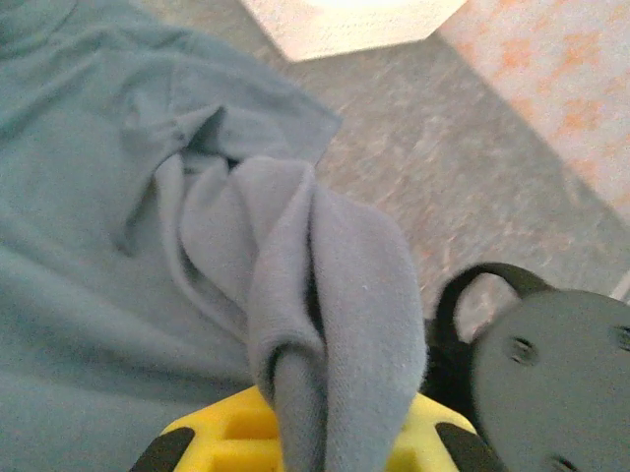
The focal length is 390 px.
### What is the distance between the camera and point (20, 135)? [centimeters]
32.9 centimeters

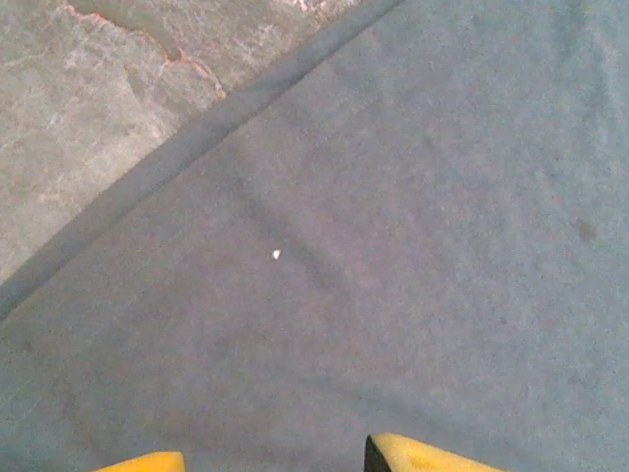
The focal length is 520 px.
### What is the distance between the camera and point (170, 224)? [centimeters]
16.1 centimeters

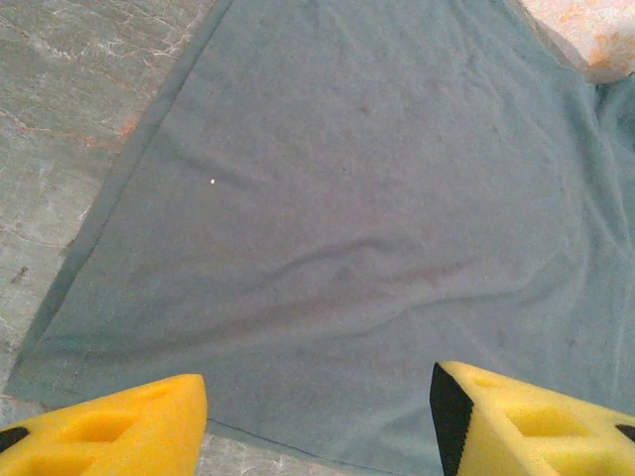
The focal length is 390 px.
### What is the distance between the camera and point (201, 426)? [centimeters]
9.2 centimeters

